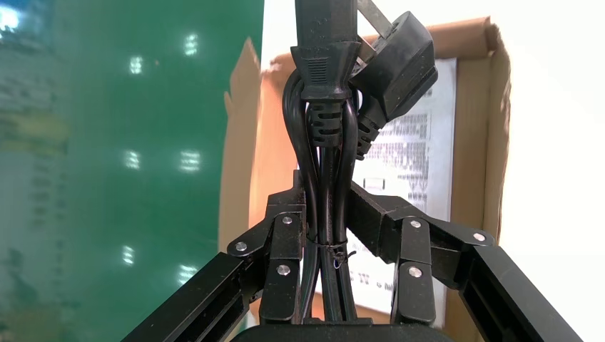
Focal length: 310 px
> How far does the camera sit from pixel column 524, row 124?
22.0 centimetres.
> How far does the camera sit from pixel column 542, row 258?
21.7 centimetres.
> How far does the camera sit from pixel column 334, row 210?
14.0 centimetres.
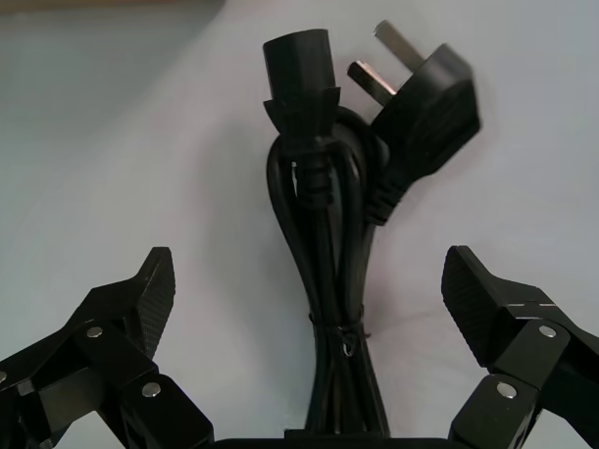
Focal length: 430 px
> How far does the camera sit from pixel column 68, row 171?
25.0 centimetres.
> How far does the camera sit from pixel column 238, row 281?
23.0 centimetres.
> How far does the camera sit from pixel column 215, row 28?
20.0 centimetres.
